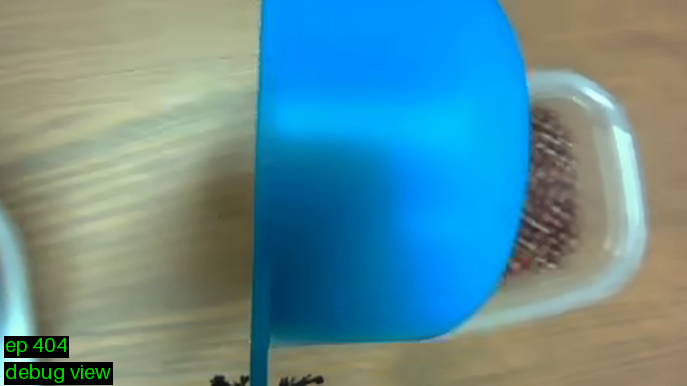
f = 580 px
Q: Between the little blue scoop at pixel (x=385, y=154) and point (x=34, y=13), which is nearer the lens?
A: little blue scoop at pixel (x=385, y=154)
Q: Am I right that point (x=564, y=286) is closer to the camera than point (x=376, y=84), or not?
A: Nope
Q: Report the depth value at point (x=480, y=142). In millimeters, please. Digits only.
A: 101
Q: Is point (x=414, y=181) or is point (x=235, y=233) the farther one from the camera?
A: point (x=235, y=233)
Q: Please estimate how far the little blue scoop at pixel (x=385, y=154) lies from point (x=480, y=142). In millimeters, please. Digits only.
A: 17
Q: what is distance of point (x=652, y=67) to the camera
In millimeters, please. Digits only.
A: 397
